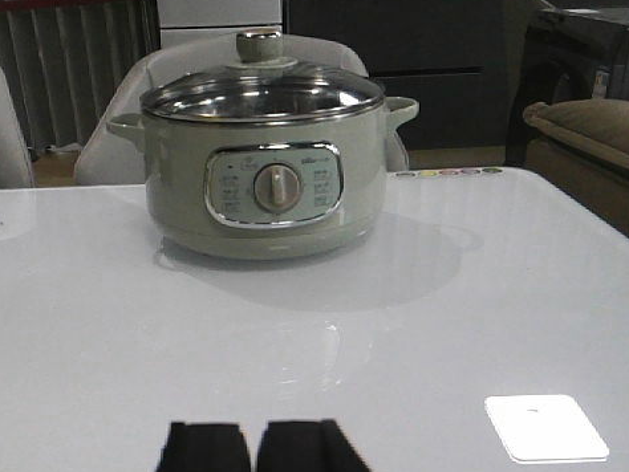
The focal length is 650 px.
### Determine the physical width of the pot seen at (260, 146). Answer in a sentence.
The pot seen at (260, 146) is roughly 9.9 inches across.

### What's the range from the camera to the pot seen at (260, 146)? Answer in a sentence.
The camera depth at the pot seen at (260, 146) is 21.5 inches.

